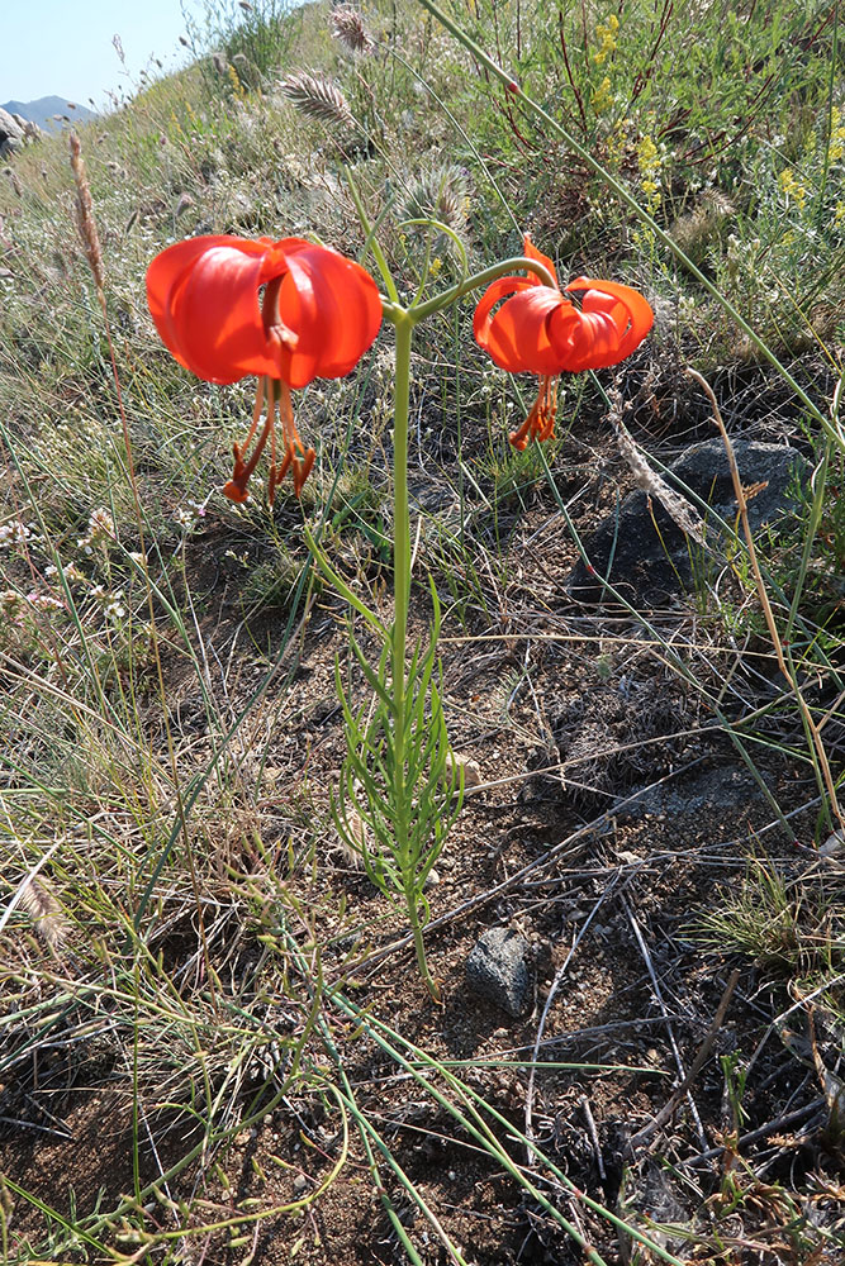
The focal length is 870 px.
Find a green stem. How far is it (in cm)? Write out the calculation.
Pixel: (402, 631)
Edge pixels: (397, 317), (432, 995)
Size in pixels = sqrt((432 - 397)^2 + (995 - 317)^2) = 679 px
Real size: about 17.5 cm
Depth = focal length * real size / size in pixels = 870 * 17.5 / 679 = 22.4 cm
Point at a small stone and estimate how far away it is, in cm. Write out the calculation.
Pixel: (501, 970)
Edge pixels: (492, 928), (514, 1018)
Size in pixels = sqrt((514 - 492)^2 + (1018 - 928)^2) = 93 px
Real size: about 3.0 cm
Depth = focal length * real size / size in pixels = 870 * 3.0 / 93 = 28.1 cm
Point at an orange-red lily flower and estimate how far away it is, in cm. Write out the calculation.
Pixel: (264, 329)
Edge pixels: (216, 238), (312, 463)
Size in pixels = sqrt((312 - 216)^2 + (463 - 238)^2) = 245 px
Real size: about 4.8 cm
Depth = focal length * real size / size in pixels = 870 * 4.8 / 245 = 17.0 cm
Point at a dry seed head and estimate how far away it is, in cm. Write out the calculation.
Pixel: (86, 214)
Edge pixels: (71, 132), (100, 293)
Size in pixels = sqrt((100 - 71)^2 + (293 - 132)^2) = 164 px
Real size: about 4.8 cm
Depth = focal length * real size / size in pixels = 870 * 4.8 / 164 = 25.5 cm
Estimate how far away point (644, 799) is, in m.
0.31
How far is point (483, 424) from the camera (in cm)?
47.0
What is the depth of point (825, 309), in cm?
40.7
